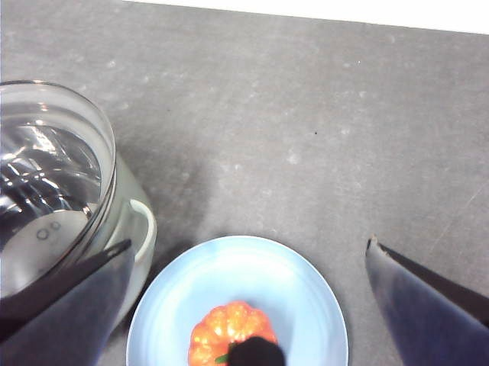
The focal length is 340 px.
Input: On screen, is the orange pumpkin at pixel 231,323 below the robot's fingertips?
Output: Yes
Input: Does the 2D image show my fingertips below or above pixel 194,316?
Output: Above
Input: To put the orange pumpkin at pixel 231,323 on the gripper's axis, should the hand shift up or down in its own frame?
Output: down
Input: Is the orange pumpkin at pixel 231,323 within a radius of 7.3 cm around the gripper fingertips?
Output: No
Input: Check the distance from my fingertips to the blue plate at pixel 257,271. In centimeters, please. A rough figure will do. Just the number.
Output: 24
